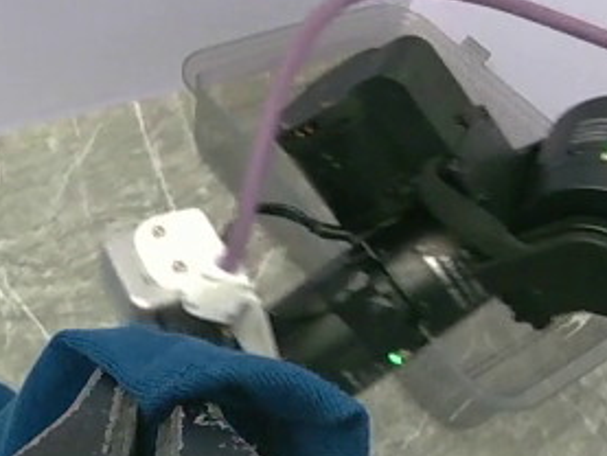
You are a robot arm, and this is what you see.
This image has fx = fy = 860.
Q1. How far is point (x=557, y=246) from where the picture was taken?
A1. Depth: 317 millimeters.

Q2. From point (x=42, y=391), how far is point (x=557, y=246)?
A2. Roughly 217 millimeters in a straight line.

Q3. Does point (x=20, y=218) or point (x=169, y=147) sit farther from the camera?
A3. Point (x=169, y=147).

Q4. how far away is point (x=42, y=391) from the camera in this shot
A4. 150 millimeters or so.

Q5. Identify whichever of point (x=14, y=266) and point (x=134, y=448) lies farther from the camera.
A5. Looks like point (x=14, y=266).

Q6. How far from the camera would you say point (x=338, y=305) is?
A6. I'd estimate 366 millimeters.

